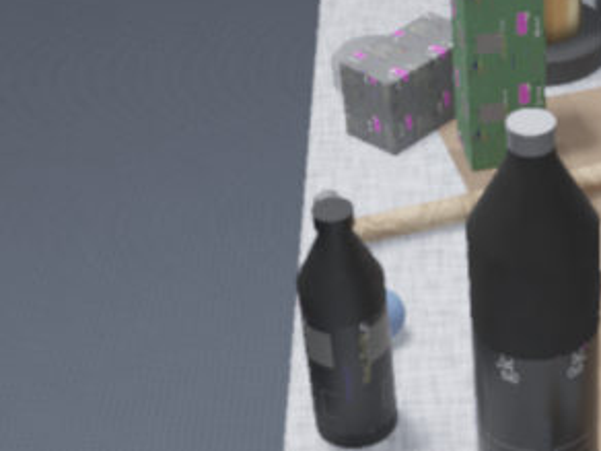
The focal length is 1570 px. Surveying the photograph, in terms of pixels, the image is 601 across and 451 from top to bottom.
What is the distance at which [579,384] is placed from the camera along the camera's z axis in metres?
1.035

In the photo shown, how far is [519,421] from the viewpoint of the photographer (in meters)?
1.048

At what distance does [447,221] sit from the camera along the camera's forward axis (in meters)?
1.391

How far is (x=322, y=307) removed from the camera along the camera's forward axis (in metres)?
1.112

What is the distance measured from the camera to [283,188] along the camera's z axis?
272.3 centimetres

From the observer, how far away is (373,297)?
3.658 feet

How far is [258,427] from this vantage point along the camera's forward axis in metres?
2.243

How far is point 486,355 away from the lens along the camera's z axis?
1033 millimetres
